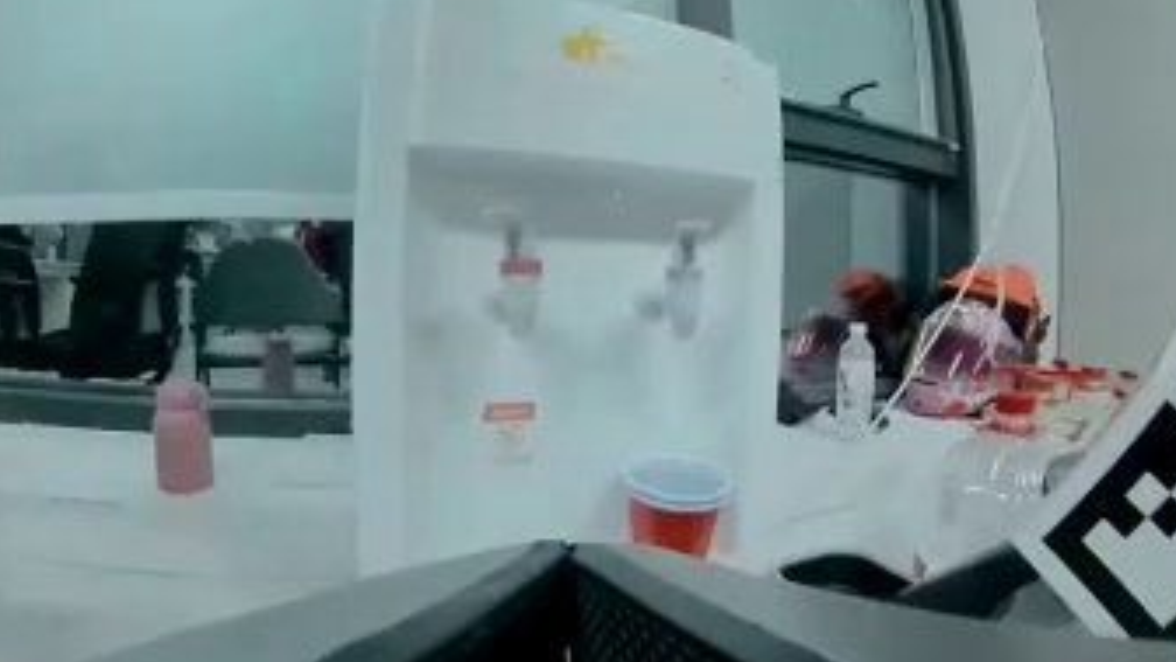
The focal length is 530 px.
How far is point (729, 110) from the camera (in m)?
0.350
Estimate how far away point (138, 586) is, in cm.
42.1
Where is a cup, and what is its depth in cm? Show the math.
Location: (694, 499)
Edges: (627, 494), (720, 513)
Apparent size = √((720 − 627)² + (513 − 494)²) = 95 px
True size ≈ 6.2 cm
Depth = focal length × true size / apparent size = 530 × 6.2 / 95 = 34.6 cm
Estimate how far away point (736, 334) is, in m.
0.378
